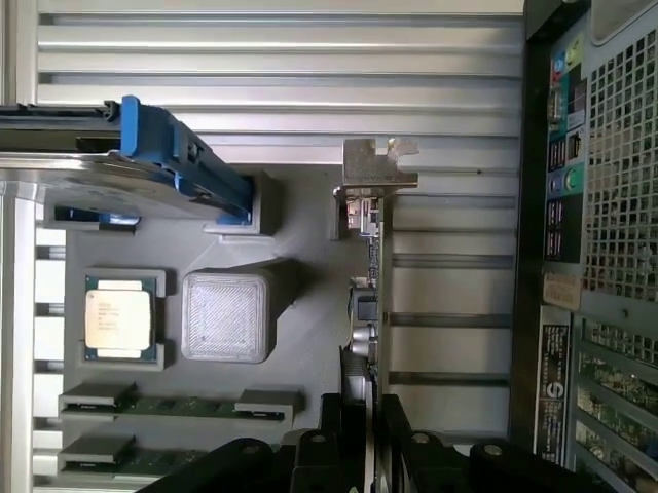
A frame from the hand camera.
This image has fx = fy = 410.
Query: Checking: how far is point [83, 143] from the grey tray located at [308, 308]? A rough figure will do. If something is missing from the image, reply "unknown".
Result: around 7 inches
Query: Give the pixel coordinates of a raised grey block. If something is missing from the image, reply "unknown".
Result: [227, 316]
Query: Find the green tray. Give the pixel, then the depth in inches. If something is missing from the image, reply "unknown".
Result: unknown
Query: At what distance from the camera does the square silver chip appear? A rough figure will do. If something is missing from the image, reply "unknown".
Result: around 10 inches
